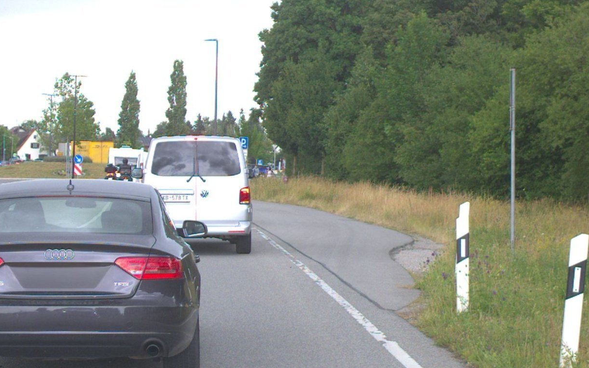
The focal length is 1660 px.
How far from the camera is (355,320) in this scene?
16392 mm

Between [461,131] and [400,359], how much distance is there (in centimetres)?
5027

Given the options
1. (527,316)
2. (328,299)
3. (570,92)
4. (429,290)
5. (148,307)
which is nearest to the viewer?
(148,307)

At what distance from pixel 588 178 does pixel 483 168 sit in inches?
358

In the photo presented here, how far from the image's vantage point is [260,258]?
25962mm

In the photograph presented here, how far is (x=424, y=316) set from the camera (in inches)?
674

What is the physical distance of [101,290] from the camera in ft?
33.8

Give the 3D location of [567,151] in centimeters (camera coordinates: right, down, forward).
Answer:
(858, -100, 5244)

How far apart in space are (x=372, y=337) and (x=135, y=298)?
4.92 meters

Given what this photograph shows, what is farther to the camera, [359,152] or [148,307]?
[359,152]

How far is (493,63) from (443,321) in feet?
157

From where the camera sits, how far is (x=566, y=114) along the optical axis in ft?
150

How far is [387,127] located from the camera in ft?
223

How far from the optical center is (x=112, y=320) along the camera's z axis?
1025cm

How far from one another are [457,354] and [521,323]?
1.85m

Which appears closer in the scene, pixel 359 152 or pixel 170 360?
pixel 170 360

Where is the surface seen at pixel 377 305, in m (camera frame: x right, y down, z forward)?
(0.91, 1.32, 18.14)

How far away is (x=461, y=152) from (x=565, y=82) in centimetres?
1336

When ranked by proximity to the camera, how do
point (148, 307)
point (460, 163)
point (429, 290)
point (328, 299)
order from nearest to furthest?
1. point (148, 307)
2. point (328, 299)
3. point (429, 290)
4. point (460, 163)

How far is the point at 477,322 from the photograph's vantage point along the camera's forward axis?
15.9 metres

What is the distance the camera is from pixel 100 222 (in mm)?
10743

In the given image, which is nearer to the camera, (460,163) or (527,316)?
(527,316)

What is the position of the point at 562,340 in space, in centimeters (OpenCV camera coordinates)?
(222, 129, 1383)
